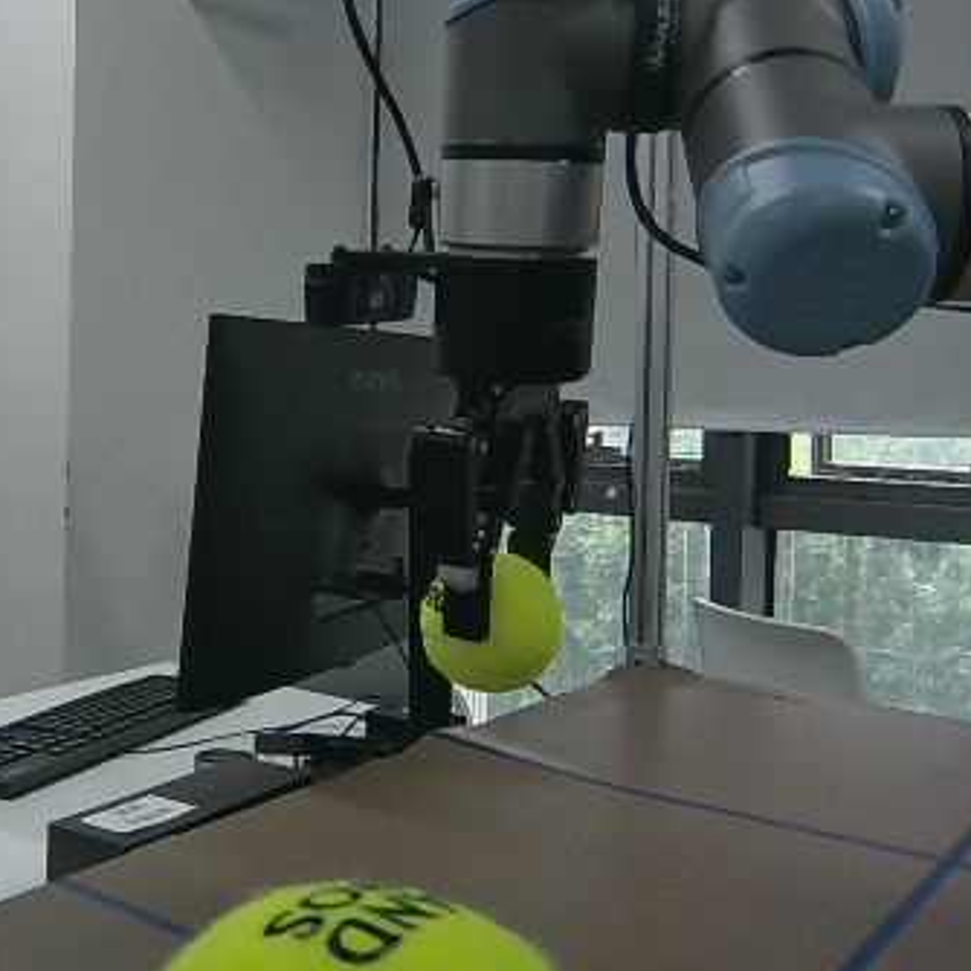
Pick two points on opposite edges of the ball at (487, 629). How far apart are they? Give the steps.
Real size ≈ 6.5 cm
Edge pixels: (431, 654), (558, 599)
Size in the image = √((558 - 431)² + (654 - 599)²) = 138 px
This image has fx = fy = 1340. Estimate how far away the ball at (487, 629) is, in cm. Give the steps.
Distance from the camera = focal length · real size / size in the image = 1340 · 6.5 / 138 = 63.1 cm
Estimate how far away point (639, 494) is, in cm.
141.3
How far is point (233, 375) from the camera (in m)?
1.06
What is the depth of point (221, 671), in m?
1.10
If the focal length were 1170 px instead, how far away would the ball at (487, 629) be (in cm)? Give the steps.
Distance from the camera = focal length · real size / size in the image = 1170 · 6.5 / 138 = 55.1 cm
